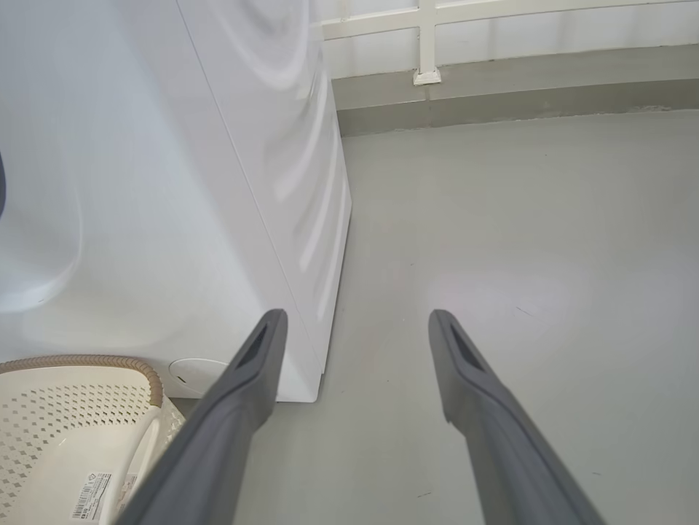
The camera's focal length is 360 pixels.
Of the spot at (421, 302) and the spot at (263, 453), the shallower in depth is the spot at (263, 453).
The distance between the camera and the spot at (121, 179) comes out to 8.5in.
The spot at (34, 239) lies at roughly 11.3in from the camera.
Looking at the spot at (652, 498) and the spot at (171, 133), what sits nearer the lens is the spot at (171, 133).
